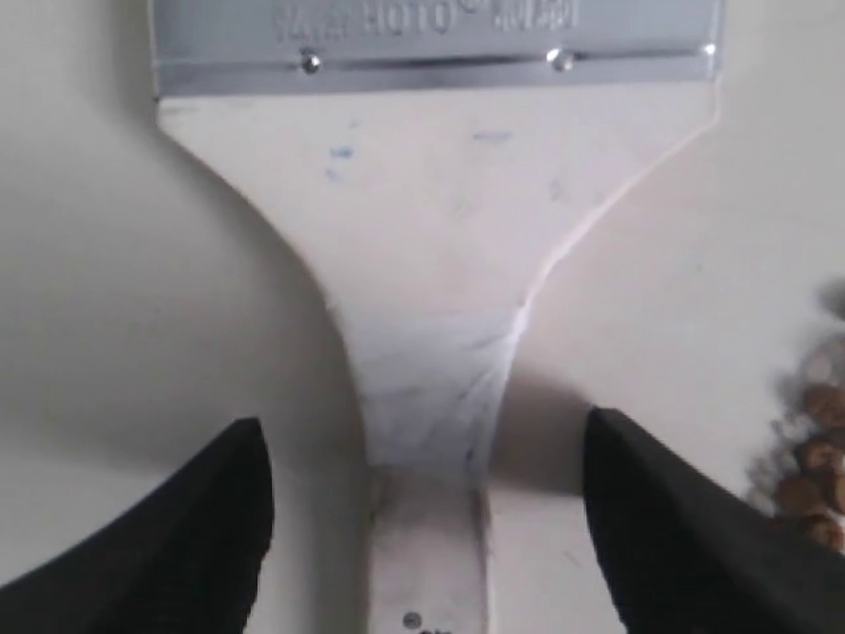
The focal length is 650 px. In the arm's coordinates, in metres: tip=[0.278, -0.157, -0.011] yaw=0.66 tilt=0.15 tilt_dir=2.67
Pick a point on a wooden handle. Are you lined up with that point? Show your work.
Wooden handle: at (423, 264)
Where the gripper would land: (429, 461)
Gap right in the picture ≈ -0.001 m
Gap up in the picture ≈ 0.038 m
Picture right, in the arm's axes = (cos(yaw), sin(yaw)) = (cos(0.66), sin(0.66)) = (0.790, 0.613)
Picture up, in the arm's axes = (-sin(yaw), cos(yaw)) = (-0.613, 0.790)
Move = gap right * picture right + gap up * picture up = -0.001 * (0.790, 0.613) + 0.038 * (-0.613, 0.790) = (-0.024, 0.029) m
New position = tip + move = (0.278, -0.157) + (-0.024, 0.029) = (0.254, -0.128) m
Length of the move = sqrt((-0.024)^2 + 0.029^2) = 0.038 m
Lined up (within 0.02 m)? 0.038 >= 0.02, so no
